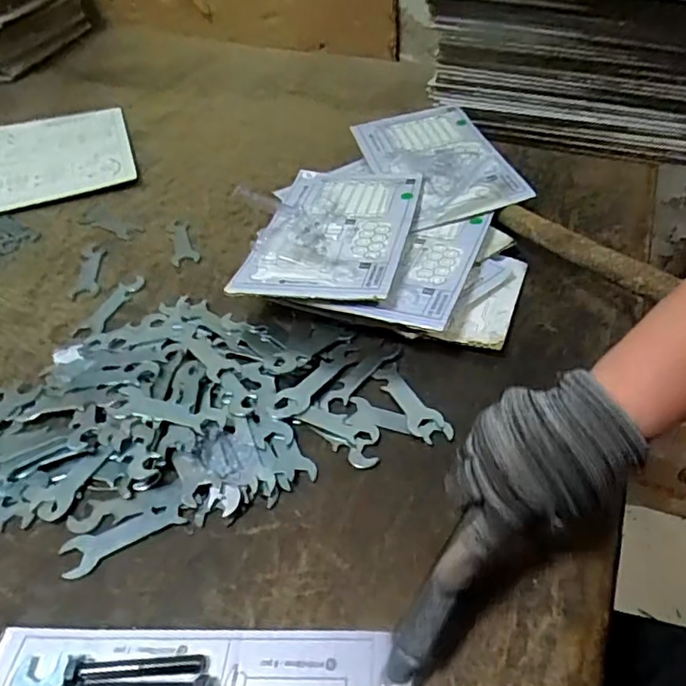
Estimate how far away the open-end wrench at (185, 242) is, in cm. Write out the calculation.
Opposite edges: (177, 221), (186, 260)
Real span parallel to the image plane ≈ 4.5 cm
Span in pixels = √((186 − 177)² + (260 − 221)²) = 40 px
Focal length ≈ 580 px
Depth = focal length × real span ÷ span in pixels = 580 × 4.5 ÷ 40 = 65.2 cm
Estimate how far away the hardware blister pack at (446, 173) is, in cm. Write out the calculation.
Opposite edges: (351, 126), (534, 195)
Real span parallel to the image plane ≈ 23.1 cm
Span in pixels = √((534 − 351)² + (195 − 126)²) = 196 px
Depth = focal length × real span ÷ span in pixels = 580 × 23.1 ÷ 196 = 68.4 cm
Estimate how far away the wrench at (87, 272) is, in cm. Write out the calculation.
Opposite edges: (91, 246), (76, 298)
Real span parallel to the image plane ≈ 5.8 cm
Span in pixels = √((91 − 76)² + (298 − 246)²) = 54 px
Depth = focal length × real span ÷ span in pixels = 580 × 5.8 ÷ 54 = 62.3 cm
